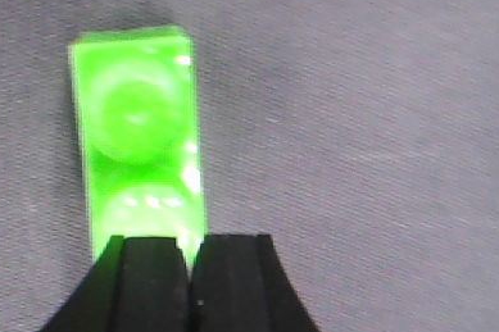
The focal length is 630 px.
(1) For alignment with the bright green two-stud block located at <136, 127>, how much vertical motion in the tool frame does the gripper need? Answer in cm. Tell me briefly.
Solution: Should be 0.5 cm up.
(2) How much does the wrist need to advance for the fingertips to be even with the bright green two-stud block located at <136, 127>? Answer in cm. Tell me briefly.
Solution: About 4.8 cm along the axis.
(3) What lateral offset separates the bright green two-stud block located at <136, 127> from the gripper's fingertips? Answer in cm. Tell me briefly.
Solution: Around 1.0 cm to the left.
